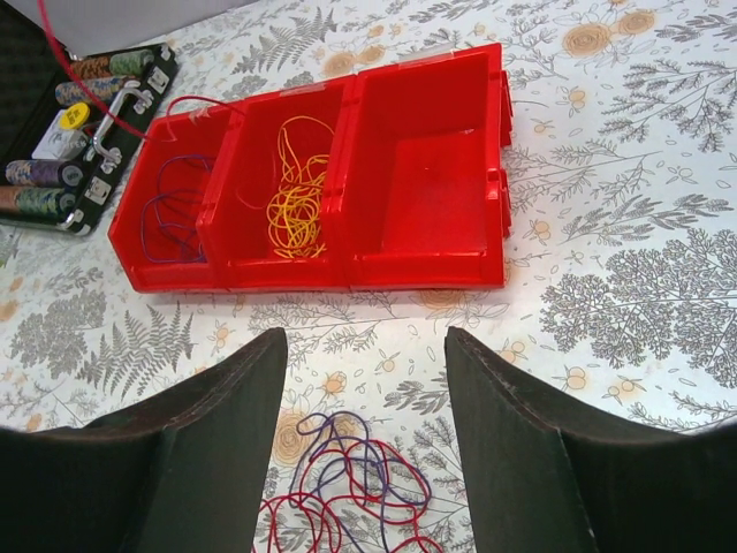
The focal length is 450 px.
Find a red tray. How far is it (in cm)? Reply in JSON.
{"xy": [416, 216], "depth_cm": 39.6}
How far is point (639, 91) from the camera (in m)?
0.36
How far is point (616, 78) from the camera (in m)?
0.38
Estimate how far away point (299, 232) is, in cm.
41.8
